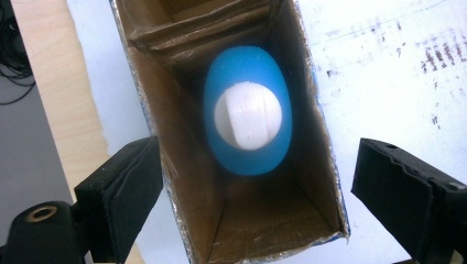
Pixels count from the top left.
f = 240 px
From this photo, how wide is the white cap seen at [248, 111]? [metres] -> 0.032 m
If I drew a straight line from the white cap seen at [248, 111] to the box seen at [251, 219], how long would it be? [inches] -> 5.3 in
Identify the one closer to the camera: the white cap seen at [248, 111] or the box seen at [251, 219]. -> The white cap
